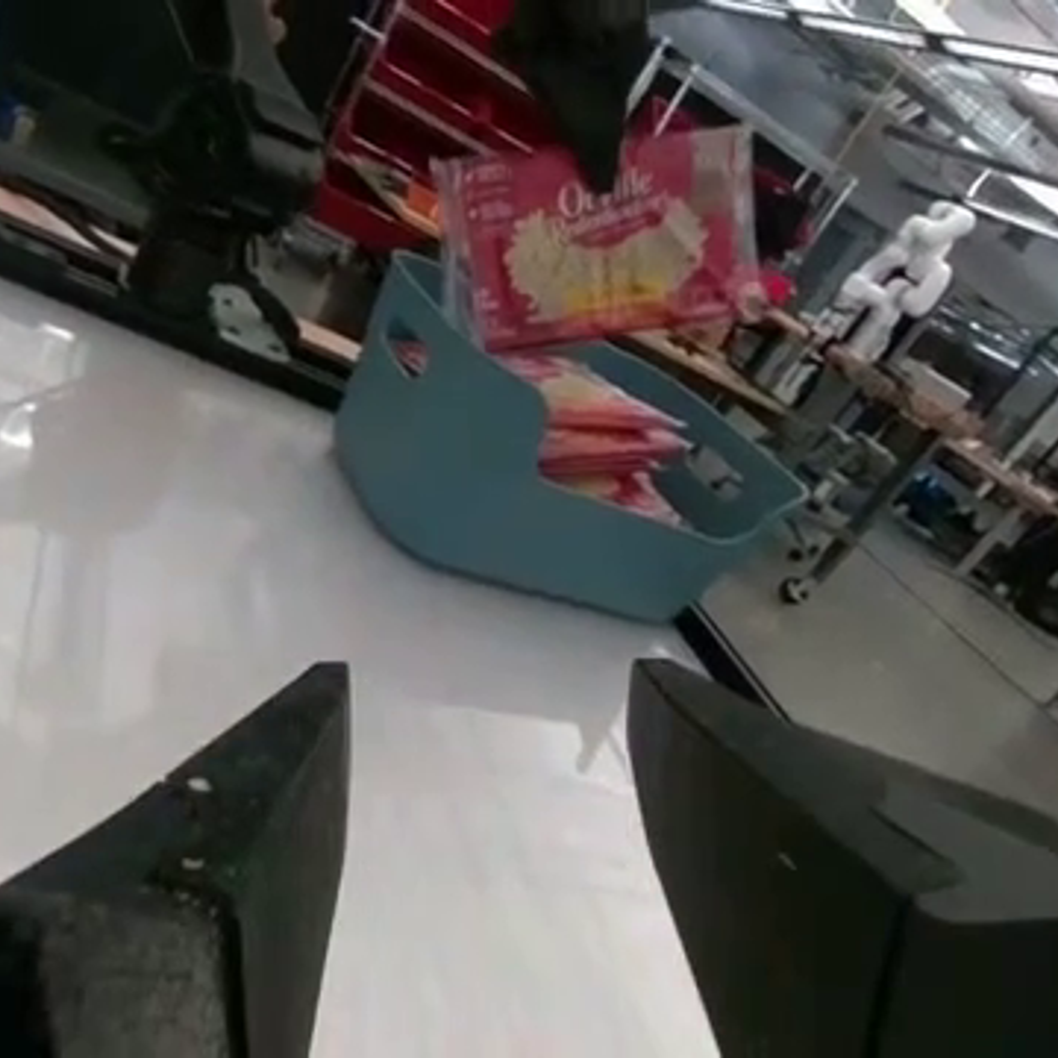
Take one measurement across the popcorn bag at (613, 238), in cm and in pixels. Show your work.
Real size ~ 16.8 cm
Endpoints: (449, 259), (749, 222)
Size in pixels = sqrt((749 - 449)**2 + (259 - 222)**2) = 302 px
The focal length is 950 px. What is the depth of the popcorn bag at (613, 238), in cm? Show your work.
Distance from the camera = focal length * real size / size in pixels = 950 * 16.8 / 302 = 52.8 cm
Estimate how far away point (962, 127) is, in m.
4.564
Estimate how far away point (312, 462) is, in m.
0.553
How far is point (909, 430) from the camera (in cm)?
375.8
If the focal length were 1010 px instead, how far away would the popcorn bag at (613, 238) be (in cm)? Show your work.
Distance from the camera = focal length * real size / size in pixels = 1010 * 16.8 / 302 = 56.2 cm
